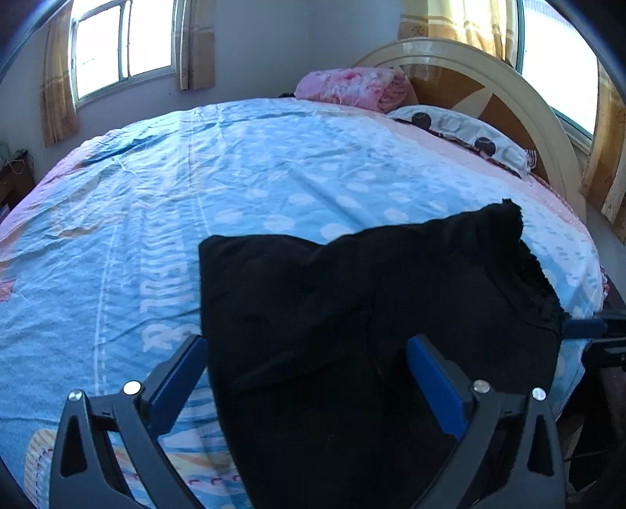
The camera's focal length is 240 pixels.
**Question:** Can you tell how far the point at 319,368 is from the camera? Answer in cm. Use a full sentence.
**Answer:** Looking through the camera, the point at 319,368 is about 10.8 centimetres away.

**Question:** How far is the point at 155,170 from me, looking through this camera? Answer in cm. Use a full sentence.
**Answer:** Seen from the camera, the point at 155,170 lies at a depth of 34.5 centimetres.

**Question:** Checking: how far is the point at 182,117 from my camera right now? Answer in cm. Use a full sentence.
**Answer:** The camera is separated from the point at 182,117 by 75.1 centimetres.

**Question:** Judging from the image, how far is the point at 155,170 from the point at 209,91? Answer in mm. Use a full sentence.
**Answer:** A straight line from the point at 155,170 to the point at 209,91 would be 1855 millimetres long.

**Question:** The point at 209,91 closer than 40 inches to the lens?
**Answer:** No.

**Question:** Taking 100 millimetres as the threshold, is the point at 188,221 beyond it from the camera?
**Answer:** Yes.

